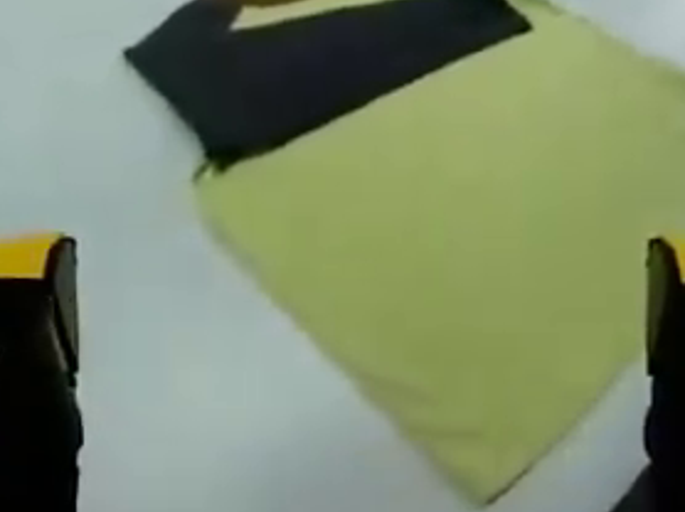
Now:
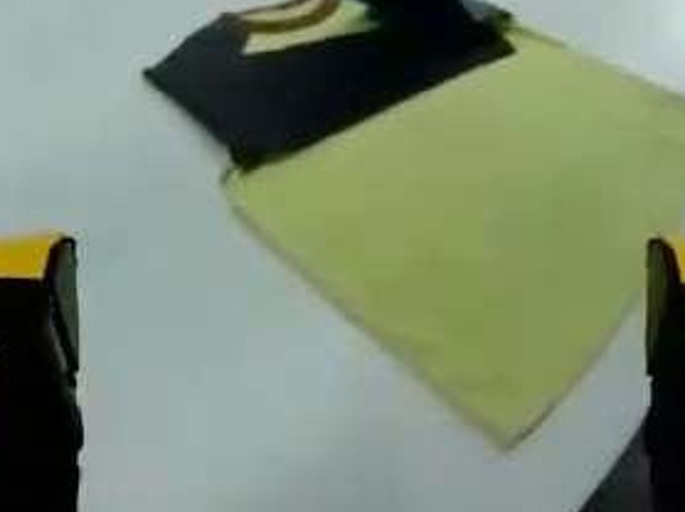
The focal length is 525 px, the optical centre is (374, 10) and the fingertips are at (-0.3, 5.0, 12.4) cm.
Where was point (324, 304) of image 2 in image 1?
[292, 326]
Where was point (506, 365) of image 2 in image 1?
[487, 410]
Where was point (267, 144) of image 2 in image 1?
[246, 136]
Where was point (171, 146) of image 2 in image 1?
[144, 138]
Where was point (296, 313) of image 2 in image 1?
[264, 332]
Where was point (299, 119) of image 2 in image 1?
[284, 107]
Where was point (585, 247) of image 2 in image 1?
[590, 265]
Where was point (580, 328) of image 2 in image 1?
[576, 367]
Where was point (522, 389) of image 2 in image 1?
[502, 443]
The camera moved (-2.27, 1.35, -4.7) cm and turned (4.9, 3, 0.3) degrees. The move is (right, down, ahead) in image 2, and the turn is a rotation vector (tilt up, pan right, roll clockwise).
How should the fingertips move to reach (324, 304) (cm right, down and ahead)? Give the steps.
In image 1: (292, 326)
Lens distortion: too large to triangulate
Depth by eye ≈ 24.8 cm
Right of the camera ≈ -2.7 cm
Down from the camera ≈ 15.7 cm
Offset = (right, down, depth) − fingertips = (-2.7, 15.7, 24.8) − (-0.3, 5.0, 12.4) = (-2.4, 10.7, 12.4) cm
If I closed now, would that point be between the fingertips? no
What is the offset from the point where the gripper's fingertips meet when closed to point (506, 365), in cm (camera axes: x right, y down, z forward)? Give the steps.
In image 1: (487, 410)
Lens distortion: too large to triangulate
Depth by eye ≈ 21.5 cm
Right of the camera ≈ 6.7 cm
Down from the camera ≈ 18.0 cm
Offset = (right, down, depth) − fingertips = (6.7, 18.0, 21.5) − (-0.3, 5.0, 12.4) = (7.0, 13.0, 9.1) cm
If I closed now, would that point be between the fingertips? no
